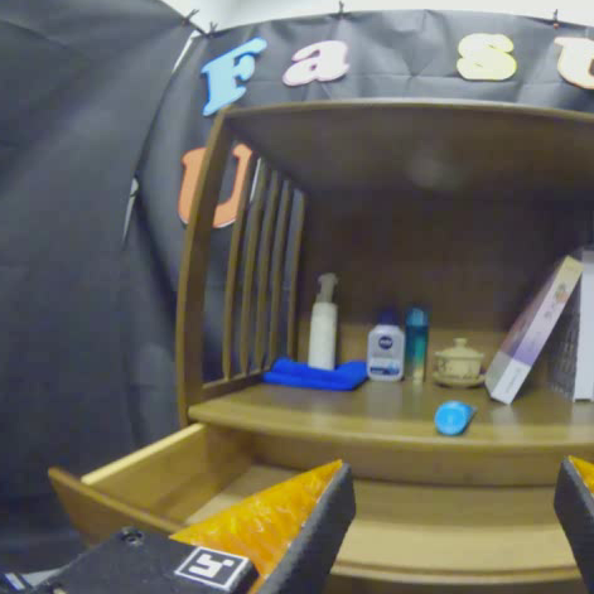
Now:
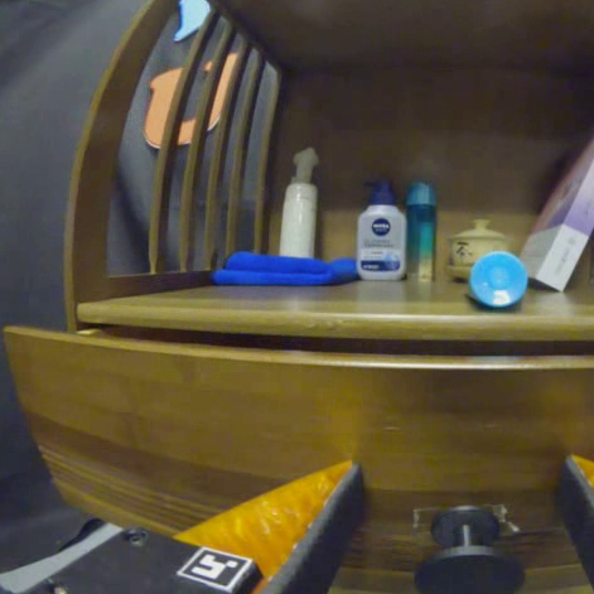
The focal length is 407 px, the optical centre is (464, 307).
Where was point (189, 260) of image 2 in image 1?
[247, 363]
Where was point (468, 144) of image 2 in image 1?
[455, 272]
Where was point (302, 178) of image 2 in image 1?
[325, 297]
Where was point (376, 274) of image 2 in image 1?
[381, 377]
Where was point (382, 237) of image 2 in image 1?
[386, 350]
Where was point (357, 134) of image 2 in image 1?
[368, 258]
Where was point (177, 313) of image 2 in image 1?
[267, 425]
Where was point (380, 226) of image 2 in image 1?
[384, 342]
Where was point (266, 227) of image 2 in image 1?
[297, 328]
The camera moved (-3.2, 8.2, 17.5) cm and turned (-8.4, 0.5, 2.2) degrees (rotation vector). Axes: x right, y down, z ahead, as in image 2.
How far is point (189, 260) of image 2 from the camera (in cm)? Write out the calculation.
In image 1: (247, 363)
Lens distortion: too large to triangulate
Depth ≈ 32.7 cm
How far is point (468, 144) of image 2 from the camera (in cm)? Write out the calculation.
In image 1: (455, 272)
Lens distortion: too large to triangulate
Depth ≈ 50.8 cm
